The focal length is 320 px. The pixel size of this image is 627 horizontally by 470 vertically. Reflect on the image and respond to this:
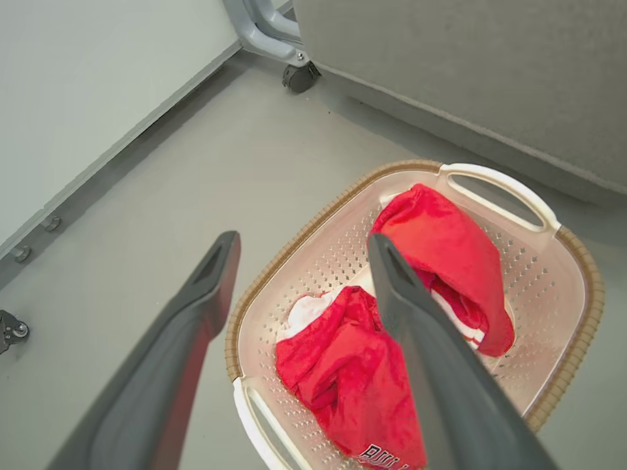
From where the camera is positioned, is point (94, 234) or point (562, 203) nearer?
point (562, 203)

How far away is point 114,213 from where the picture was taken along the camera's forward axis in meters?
0.63

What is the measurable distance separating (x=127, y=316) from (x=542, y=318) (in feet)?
1.84

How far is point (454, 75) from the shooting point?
1.160ft

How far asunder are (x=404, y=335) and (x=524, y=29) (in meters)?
0.32

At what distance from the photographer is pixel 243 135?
0.65 meters

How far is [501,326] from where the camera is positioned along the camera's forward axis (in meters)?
0.30

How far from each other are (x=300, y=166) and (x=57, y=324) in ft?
1.70

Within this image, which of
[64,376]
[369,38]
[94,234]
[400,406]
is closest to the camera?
[400,406]

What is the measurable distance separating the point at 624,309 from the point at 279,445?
398mm

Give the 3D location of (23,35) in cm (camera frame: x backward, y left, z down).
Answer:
(-43.0, 44.1, -30.5)

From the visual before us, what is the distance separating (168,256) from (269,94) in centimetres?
40.9

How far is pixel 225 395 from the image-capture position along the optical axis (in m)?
0.42

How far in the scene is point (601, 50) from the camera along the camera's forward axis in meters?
0.24

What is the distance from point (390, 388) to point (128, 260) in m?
0.49

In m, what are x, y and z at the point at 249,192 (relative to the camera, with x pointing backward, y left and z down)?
(-0.568, 0.114, -0.076)

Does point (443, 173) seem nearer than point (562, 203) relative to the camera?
Yes

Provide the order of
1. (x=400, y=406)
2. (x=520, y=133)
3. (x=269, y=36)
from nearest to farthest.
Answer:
(x=400, y=406)
(x=520, y=133)
(x=269, y=36)

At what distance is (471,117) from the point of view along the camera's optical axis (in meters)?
0.38

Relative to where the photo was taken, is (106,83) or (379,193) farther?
(106,83)

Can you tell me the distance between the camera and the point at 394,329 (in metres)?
0.09

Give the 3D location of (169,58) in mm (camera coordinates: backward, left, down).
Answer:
(-609, 289, -356)

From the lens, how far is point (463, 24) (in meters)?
0.31
